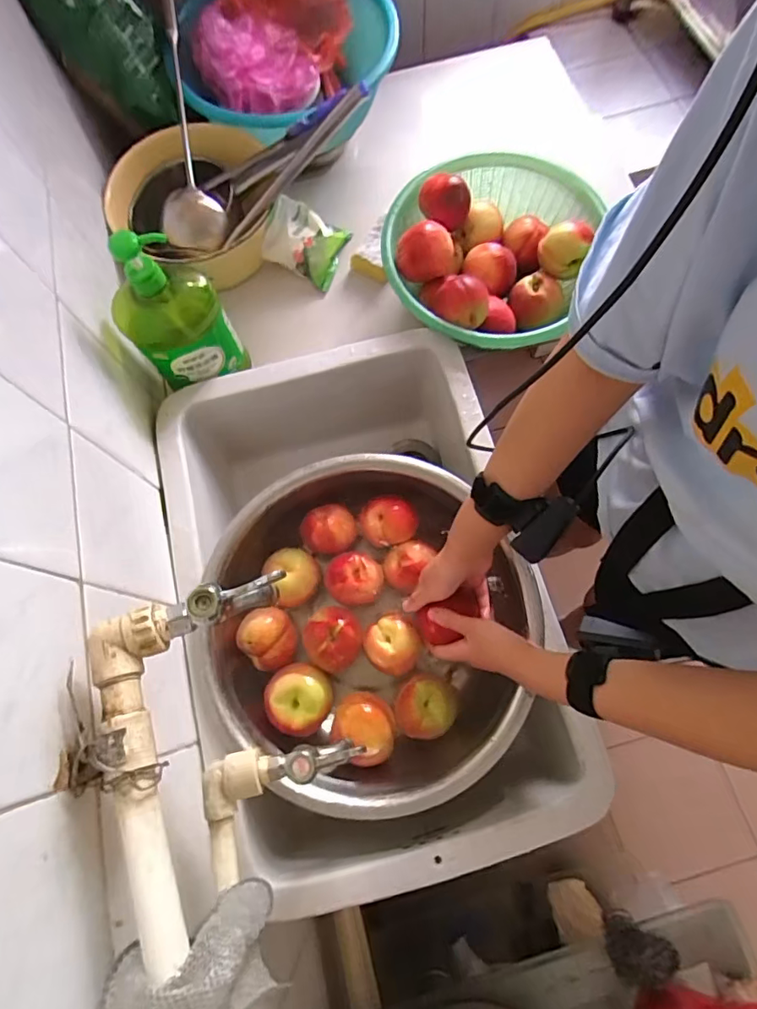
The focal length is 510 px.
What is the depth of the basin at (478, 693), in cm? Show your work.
Opposite edges: (367, 454), (367, 821)
Physical span ~ 45.0 cm
Span in the image = 821 - 454 = 367 px
Depth = focal length * physical span / span in the image = 510 * 45.0 / 367 = 62.5 cm
